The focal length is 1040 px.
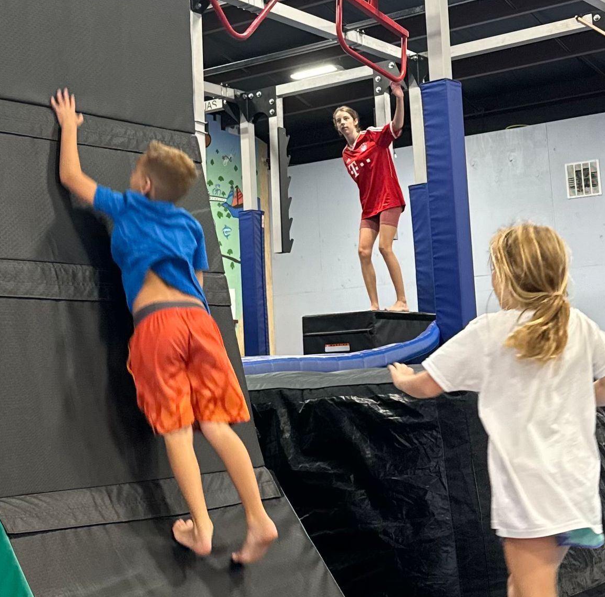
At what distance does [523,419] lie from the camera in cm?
227

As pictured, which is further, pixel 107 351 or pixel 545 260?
pixel 107 351

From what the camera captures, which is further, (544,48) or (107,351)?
(544,48)

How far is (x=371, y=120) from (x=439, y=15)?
8.36 meters

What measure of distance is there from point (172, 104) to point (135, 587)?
4.96ft

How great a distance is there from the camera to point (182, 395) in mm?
2676

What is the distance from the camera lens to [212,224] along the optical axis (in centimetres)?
331

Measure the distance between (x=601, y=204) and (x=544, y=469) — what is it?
10276 millimetres

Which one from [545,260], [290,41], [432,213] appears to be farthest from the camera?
[290,41]

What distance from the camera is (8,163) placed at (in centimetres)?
276

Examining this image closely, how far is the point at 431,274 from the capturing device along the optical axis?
20.0 feet

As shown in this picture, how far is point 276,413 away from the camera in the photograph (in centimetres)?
385

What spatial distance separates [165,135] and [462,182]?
2.59m

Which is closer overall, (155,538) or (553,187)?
(155,538)

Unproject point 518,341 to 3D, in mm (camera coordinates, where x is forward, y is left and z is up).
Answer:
(2260, -467, -94)

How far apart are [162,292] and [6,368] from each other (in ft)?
1.48

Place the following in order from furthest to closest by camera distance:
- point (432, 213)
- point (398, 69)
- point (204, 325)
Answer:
point (398, 69), point (432, 213), point (204, 325)

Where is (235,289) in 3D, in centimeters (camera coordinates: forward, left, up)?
(1260, 81, 10)

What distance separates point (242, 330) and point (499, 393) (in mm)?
9808

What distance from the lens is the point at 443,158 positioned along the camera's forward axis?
17.9 ft

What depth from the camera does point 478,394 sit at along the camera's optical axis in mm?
3376

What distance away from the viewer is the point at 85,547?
2471 millimetres

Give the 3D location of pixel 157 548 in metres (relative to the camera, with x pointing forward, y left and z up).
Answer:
(2.62, 0.37, -0.64)
